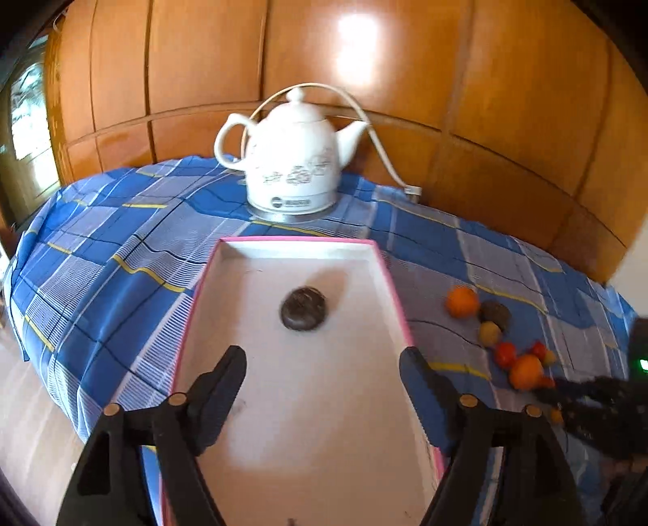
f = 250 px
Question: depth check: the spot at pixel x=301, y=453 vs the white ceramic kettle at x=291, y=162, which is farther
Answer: white ceramic kettle at x=291, y=162

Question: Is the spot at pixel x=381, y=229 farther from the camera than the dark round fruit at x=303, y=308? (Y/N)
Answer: Y.

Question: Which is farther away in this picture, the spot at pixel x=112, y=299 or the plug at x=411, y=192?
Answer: plug at x=411, y=192

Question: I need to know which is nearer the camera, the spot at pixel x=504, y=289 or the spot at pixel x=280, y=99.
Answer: spot at pixel x=504, y=289

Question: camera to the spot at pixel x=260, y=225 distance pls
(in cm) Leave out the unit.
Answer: 35.3

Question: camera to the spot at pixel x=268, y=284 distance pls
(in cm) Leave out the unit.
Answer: 26.8

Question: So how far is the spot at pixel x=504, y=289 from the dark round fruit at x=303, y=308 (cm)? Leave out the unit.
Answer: 31.7

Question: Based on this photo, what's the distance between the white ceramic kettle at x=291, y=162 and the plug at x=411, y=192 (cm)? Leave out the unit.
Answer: 27.3

